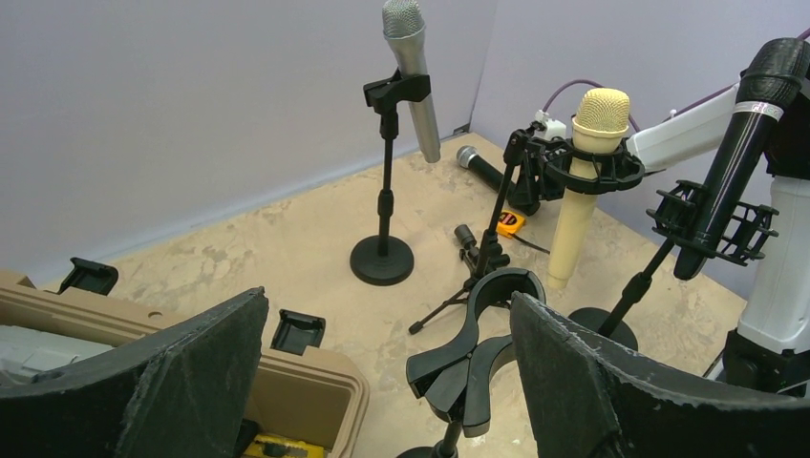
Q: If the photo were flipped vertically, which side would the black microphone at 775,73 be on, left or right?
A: right
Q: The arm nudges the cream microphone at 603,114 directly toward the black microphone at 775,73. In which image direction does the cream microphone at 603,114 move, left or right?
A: right
